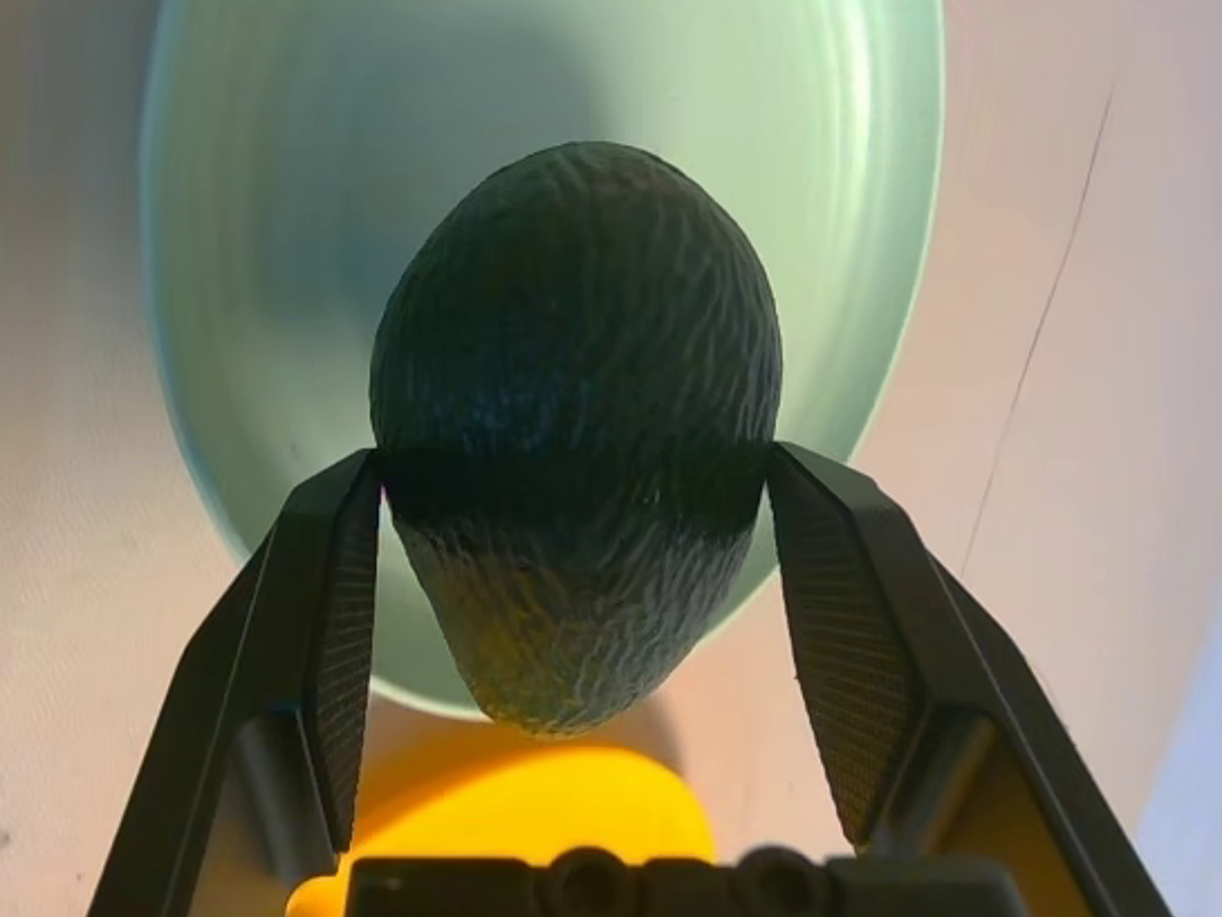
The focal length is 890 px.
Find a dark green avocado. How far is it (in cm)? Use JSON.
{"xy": [577, 355], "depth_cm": 10.1}
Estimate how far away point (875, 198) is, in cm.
22.2
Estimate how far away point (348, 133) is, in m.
0.140
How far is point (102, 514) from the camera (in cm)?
13.0
